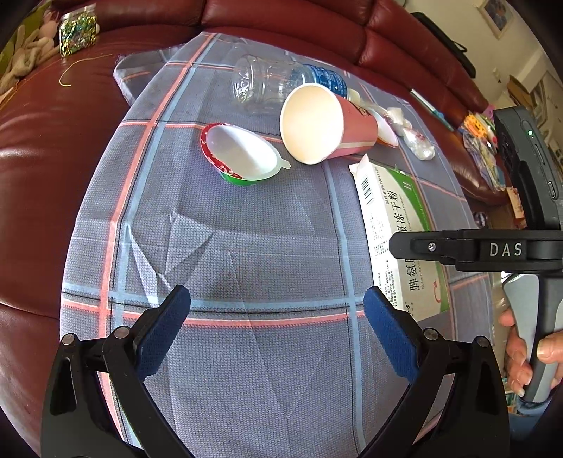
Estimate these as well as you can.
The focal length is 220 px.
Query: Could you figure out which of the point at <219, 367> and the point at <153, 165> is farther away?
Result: The point at <153, 165>
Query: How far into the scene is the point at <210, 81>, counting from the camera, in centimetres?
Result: About 21.5 cm
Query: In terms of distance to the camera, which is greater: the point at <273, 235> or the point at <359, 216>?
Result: The point at <359, 216>
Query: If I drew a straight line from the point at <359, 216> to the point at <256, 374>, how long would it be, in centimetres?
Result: About 15.5 cm
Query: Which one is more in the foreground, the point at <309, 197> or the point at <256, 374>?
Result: The point at <256, 374>
